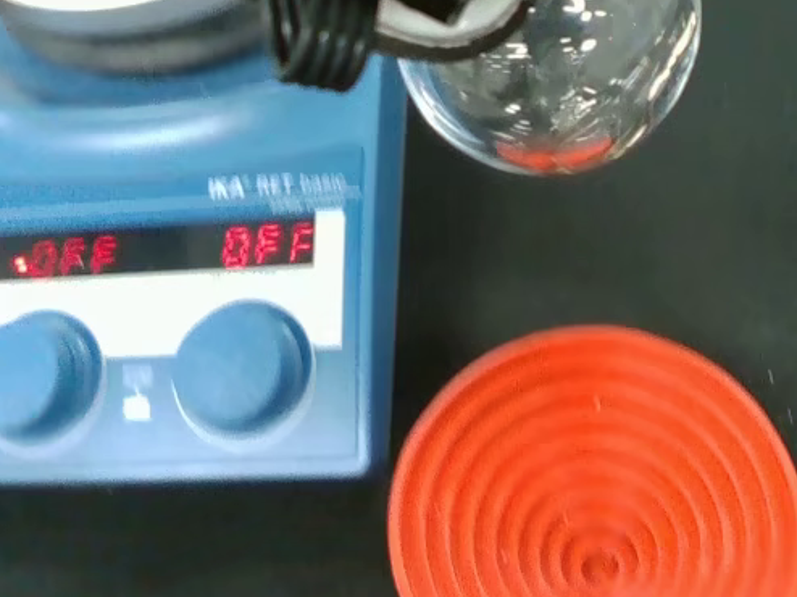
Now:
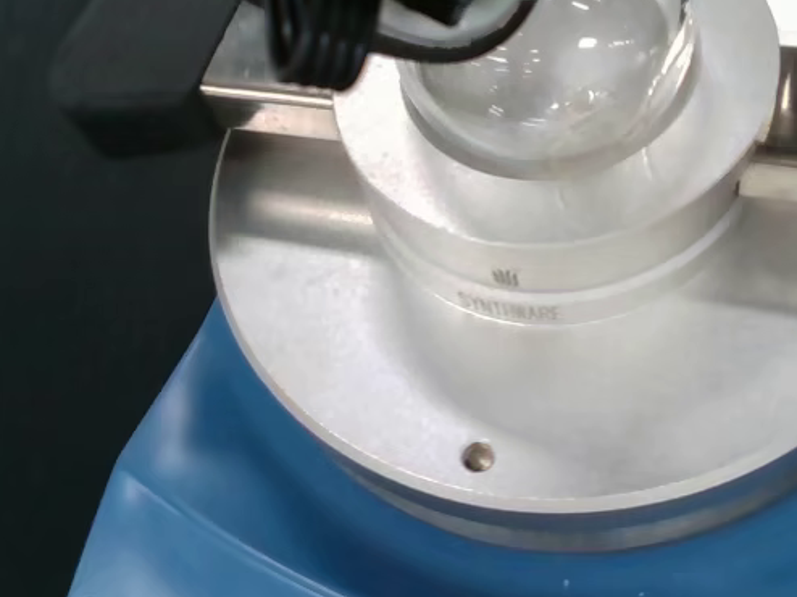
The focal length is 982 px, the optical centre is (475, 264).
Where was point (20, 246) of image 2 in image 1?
out of view
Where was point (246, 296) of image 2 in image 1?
out of view
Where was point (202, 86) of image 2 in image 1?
out of view
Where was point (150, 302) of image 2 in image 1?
out of view
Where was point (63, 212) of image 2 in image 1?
out of view
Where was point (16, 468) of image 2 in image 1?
out of view
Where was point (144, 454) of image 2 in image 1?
out of view
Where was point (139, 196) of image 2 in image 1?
out of view
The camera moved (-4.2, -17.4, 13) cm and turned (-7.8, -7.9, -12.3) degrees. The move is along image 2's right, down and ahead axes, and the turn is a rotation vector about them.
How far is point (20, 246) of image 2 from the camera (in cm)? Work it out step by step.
In image 1: out of view, so can't triangulate
Depth ≈ 29.8 cm
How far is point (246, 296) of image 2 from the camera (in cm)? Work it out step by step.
In image 1: out of view, so can't triangulate
Depth ≈ 19.0 cm
